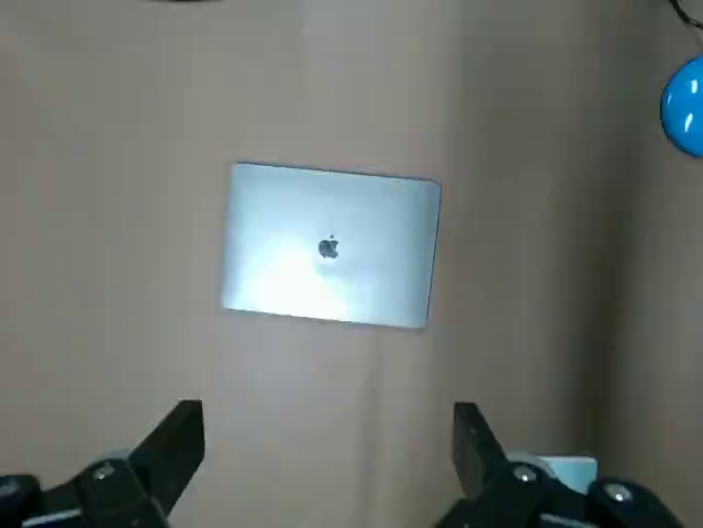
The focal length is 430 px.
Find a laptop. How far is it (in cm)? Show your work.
Position in the image: (335, 246)
Endpoints: (226, 235), (433, 255)
Apparent size = √((433 - 226)² + (255 - 235)²) = 208 px
Actual size ≈ 30.9 cm
Depth = focal length · actual size / apparent size = 430 · 30.9 / 208 = 63.9 cm
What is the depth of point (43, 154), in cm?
63.4
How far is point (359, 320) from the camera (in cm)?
63.7
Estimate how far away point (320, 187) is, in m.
0.623
